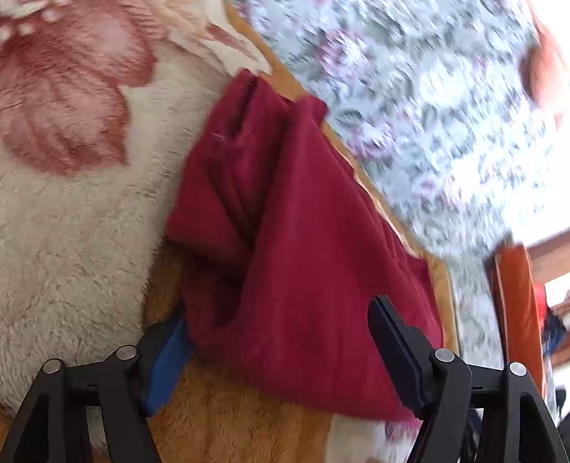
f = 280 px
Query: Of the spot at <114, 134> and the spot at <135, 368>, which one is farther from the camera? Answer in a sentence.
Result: The spot at <114, 134> is the farther one.
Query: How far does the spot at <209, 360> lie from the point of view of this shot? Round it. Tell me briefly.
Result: Estimated at 11 cm.
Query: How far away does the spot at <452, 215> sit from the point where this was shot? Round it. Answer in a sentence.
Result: I'd estimate 56 cm.
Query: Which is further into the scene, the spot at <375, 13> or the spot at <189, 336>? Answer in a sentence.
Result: It's the spot at <375, 13>.
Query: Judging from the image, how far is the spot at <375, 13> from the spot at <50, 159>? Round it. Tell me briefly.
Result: Approximately 45 cm.
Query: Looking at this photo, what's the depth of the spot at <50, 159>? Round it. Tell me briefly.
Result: Estimated at 7 cm.
